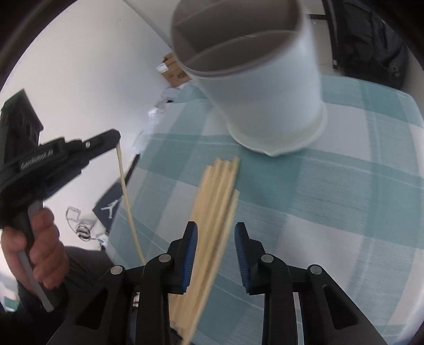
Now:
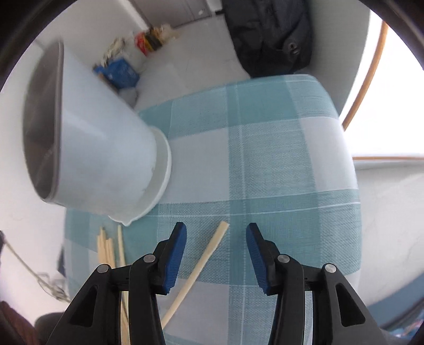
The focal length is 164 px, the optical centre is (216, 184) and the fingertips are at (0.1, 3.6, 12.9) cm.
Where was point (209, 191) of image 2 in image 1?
[356, 150]
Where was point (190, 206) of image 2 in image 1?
[336, 156]
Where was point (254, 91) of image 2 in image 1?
[378, 91]
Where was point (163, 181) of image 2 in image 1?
[317, 128]
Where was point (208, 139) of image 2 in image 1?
[350, 112]
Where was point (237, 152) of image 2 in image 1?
[372, 129]
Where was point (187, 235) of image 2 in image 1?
[334, 180]
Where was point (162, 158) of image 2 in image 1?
[321, 110]
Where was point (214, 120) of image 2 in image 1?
[352, 100]
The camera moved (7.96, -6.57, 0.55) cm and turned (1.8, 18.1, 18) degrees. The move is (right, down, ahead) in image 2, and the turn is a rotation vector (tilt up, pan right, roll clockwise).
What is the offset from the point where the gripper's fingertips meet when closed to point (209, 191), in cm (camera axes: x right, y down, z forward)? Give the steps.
Match in image 1: (356, 150)
Lens distortion: too large to triangulate
Estimated depth ≈ 13.6 cm
Right of the camera = (x − centre x) × depth ÷ focal length = (209 − 216) × 13.6 ÷ 164 = -0.6 cm
Down from the camera = (y − centre y) × depth ÷ focal length = (191 − 184) × 13.6 ÷ 164 = 0.6 cm
Offset = (right, down, depth) − fingertips = (-0.6, 0.6, 13.6) − (0.1, 3.6, 12.9) = (-0.7, -3.0, 0.7) cm
Between the fingers? no
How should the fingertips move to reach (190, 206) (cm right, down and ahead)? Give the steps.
Match in image 1: (336, 156)
Lens distortion: too large to triangulate
Estimated depth ≈ 13.7 cm
Right of the camera = (x − centre x) × depth ÷ focal length = (190 − 216) × 13.7 ÷ 164 = -2.2 cm
Down from the camera = (y − centre y) × depth ÷ focal length = (206 − 184) × 13.7 ÷ 164 = 1.8 cm
Offset = (right, down, depth) − fingertips = (-2.2, 1.8, 13.7) − (0.1, 3.6, 12.9) = (-2.3, -1.8, 0.8) cm
Between the fingers? maybe
